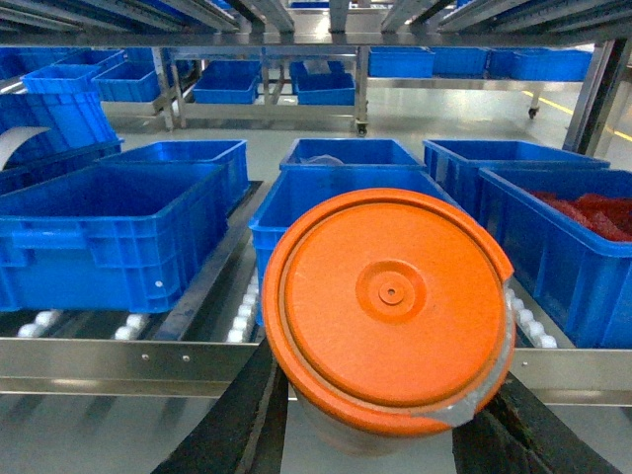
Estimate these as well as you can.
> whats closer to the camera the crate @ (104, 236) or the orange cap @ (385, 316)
The orange cap sits closer.
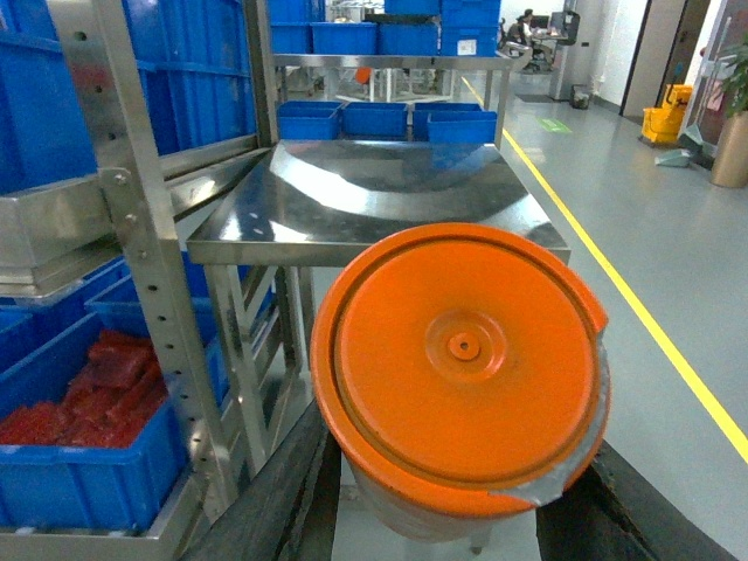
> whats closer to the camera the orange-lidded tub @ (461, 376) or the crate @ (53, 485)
The orange-lidded tub sits closer.
